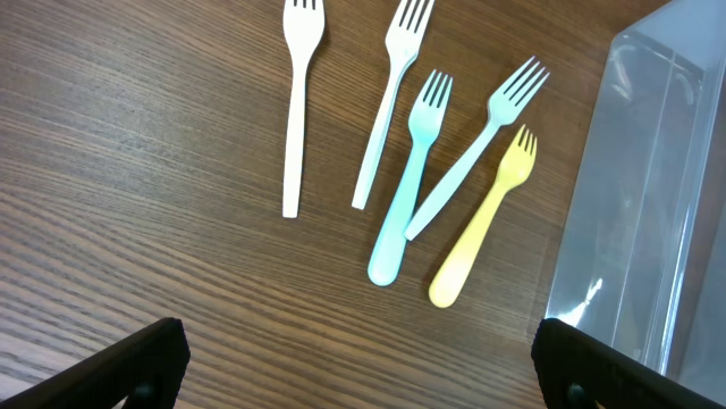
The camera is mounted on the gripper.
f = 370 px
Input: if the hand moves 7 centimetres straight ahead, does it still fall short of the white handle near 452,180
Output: yep
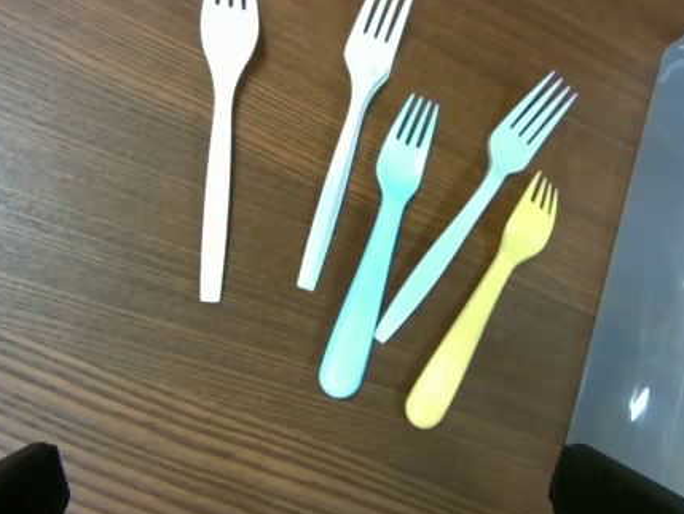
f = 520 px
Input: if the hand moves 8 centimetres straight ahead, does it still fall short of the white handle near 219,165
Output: yep
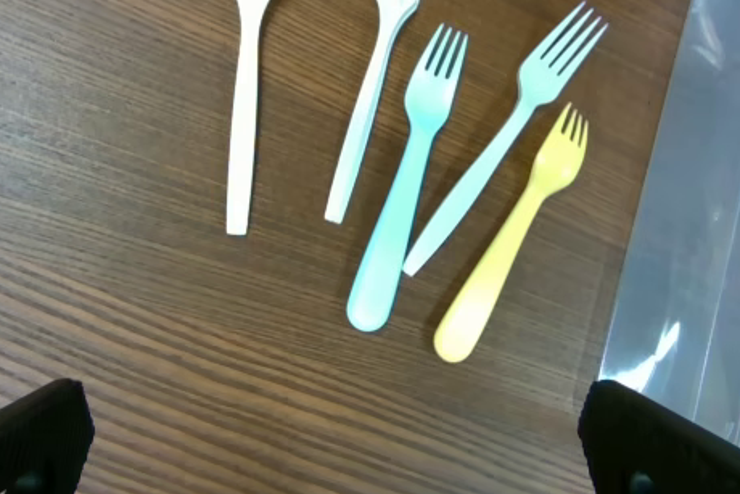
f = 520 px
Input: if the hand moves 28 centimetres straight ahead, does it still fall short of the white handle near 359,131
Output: nope
